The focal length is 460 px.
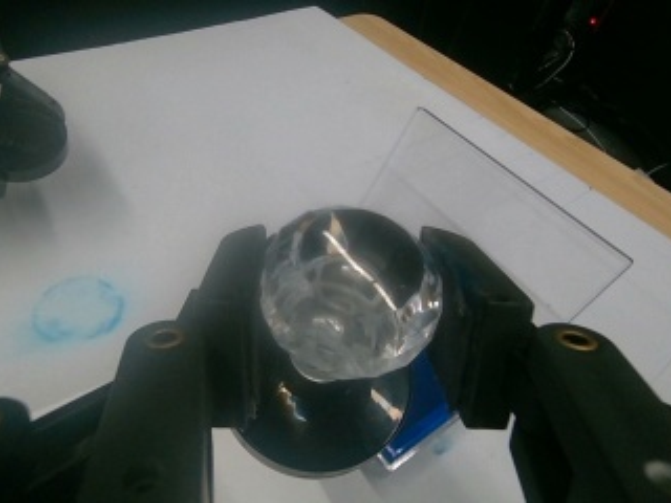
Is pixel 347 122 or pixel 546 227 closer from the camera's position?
pixel 546 227

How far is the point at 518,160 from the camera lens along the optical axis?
1.357 feet

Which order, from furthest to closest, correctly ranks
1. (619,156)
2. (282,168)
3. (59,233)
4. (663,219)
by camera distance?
(619,156) → (663,219) → (282,168) → (59,233)

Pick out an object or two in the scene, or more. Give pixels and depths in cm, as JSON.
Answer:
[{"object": "round stamp", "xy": [349, 288], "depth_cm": 8.3}]

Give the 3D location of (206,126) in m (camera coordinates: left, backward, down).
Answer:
(0.110, -0.380, -0.106)

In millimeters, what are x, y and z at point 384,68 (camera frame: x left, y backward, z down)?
(-52, -494, -197)

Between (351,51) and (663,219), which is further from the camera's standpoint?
(351,51)

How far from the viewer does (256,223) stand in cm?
31.5

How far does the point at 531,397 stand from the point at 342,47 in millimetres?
507

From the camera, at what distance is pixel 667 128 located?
5.158ft

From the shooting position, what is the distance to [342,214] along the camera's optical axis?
90mm

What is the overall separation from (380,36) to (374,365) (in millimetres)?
580

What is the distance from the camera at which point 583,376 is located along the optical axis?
6.4cm

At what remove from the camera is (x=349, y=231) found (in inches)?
3.47

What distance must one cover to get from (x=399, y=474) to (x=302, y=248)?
176mm

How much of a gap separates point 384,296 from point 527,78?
193.0cm

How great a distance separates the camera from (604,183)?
43.7cm

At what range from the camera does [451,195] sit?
10.53 inches
